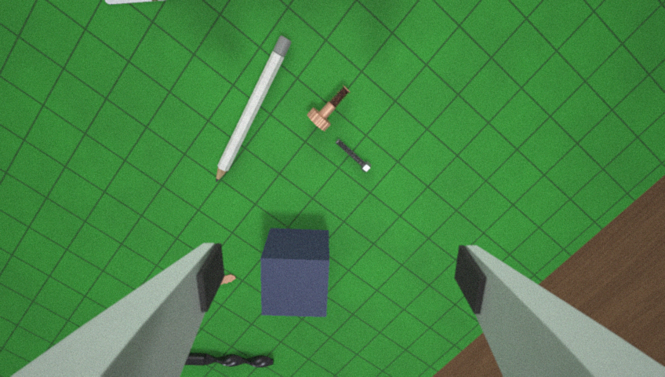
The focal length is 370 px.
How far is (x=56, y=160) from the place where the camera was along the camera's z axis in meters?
0.307

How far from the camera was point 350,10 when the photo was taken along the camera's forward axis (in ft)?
0.895

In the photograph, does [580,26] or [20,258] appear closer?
[580,26]

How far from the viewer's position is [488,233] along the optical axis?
338 millimetres

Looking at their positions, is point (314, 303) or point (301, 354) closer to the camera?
point (314, 303)

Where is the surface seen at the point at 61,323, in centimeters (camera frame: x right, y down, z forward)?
(-26.8, 13.4, 36.2)

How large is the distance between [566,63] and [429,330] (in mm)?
272

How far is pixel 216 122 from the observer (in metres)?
0.299

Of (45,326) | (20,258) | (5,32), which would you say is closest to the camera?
(5,32)

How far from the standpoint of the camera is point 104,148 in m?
0.304

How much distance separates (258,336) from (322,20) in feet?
0.988

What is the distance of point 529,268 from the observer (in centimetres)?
35.1

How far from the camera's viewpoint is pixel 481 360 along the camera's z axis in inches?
55.49

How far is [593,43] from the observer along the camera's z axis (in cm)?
28.4

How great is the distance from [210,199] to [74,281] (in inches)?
6.30

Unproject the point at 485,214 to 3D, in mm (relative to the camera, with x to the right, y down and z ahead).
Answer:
(139, 24, 331)

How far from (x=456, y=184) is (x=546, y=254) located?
0.117 meters
